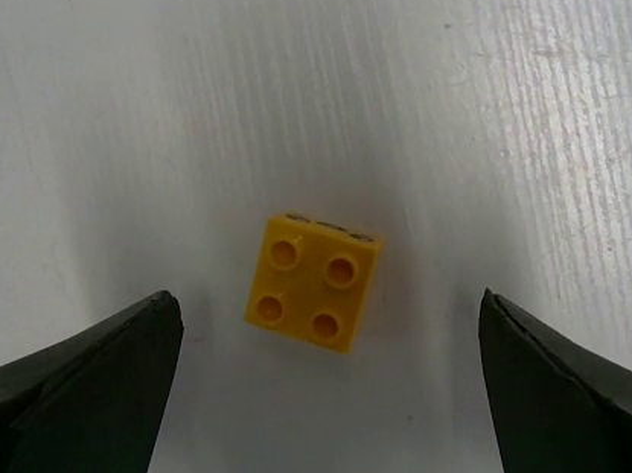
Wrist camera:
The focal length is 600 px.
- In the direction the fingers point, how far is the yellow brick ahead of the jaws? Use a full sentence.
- The approach-axis offset between the TCP and the yellow brick is 16 millimeters.
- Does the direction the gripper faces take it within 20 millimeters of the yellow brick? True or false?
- true
